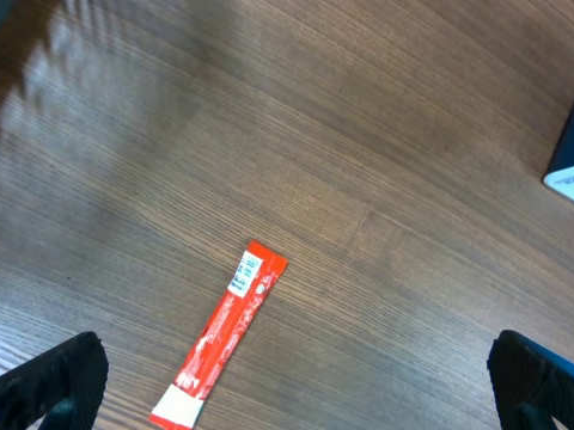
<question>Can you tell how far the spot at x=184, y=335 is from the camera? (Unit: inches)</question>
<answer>12.0</answer>
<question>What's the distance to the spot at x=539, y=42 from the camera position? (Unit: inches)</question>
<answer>14.4</answer>
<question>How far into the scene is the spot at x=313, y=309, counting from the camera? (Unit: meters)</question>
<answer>0.324</answer>
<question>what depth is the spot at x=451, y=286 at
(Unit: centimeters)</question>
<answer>34.7</answer>
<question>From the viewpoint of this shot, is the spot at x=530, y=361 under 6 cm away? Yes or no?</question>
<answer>no</answer>
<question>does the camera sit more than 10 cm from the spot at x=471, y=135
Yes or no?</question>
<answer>yes</answer>
